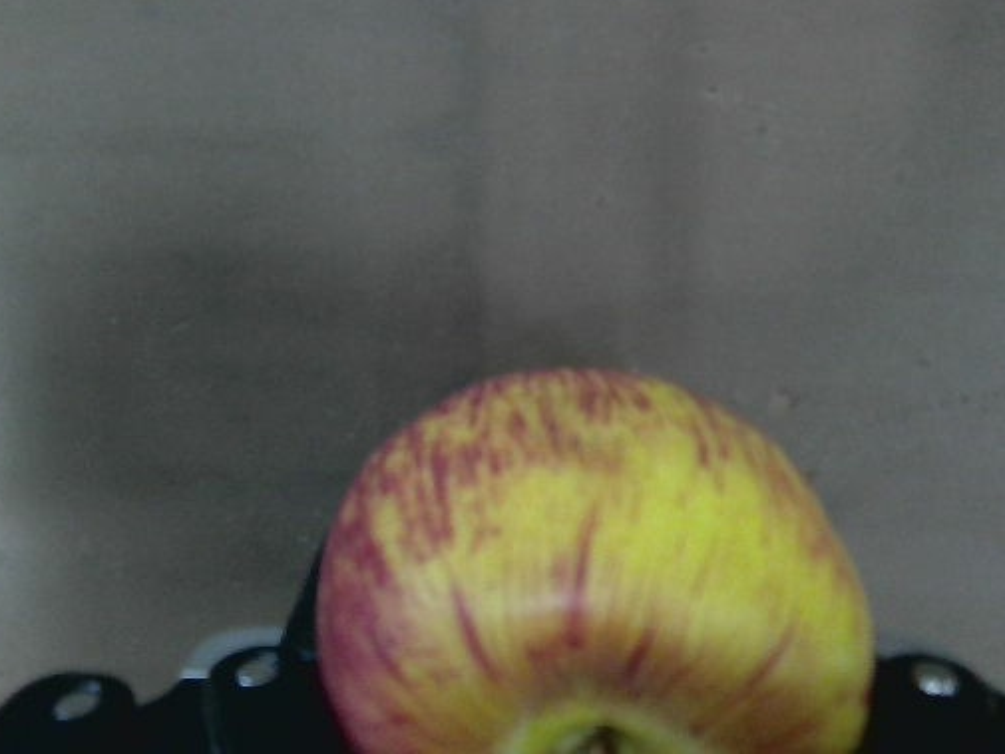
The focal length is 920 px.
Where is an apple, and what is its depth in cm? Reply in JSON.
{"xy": [576, 564], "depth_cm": 9.5}
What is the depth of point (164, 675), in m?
0.168
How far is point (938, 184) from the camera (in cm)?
14.2
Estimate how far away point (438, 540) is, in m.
0.099
